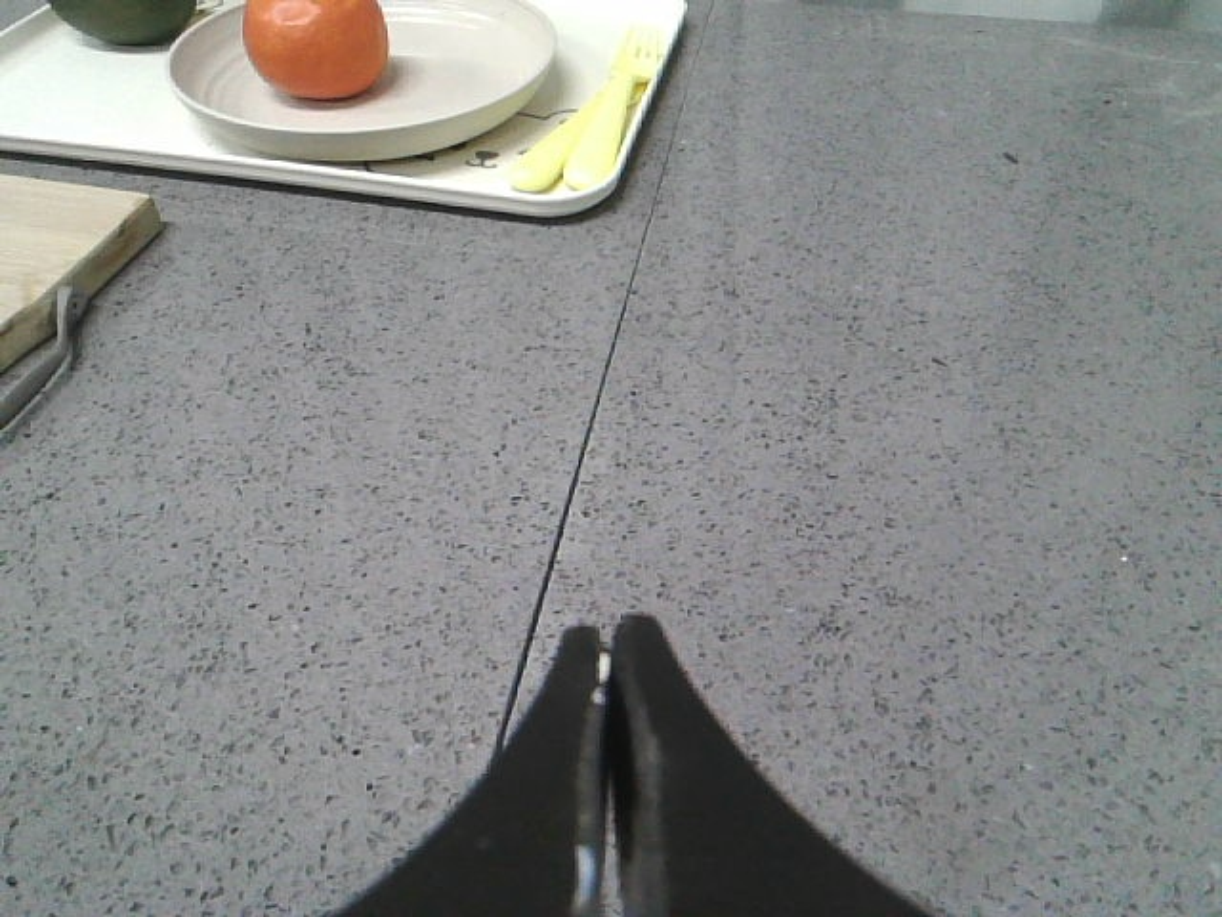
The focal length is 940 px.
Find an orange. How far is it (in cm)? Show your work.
Position in the image: (319, 48)
Opposite edges: (247, 49), (388, 49)
Size in the image = 388 − 247 = 141 px
True size ≈ 6.9 cm
Depth = focal length × true size / size in the image = 940 × 6.9 / 141 = 46.0 cm
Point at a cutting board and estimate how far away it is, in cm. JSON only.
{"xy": [65, 234], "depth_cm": 39.2}
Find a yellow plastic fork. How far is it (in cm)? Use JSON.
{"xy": [638, 58], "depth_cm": 53.0}
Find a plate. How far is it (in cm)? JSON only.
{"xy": [468, 58], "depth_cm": 55.4}
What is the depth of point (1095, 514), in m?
0.31
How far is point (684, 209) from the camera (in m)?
0.44
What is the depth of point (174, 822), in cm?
23.6
